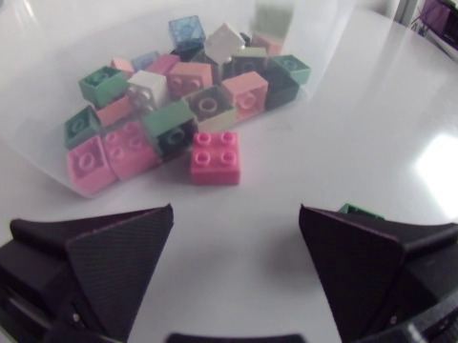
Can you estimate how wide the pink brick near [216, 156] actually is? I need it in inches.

1.2 inches

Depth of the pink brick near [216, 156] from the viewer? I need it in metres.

0.137 metres

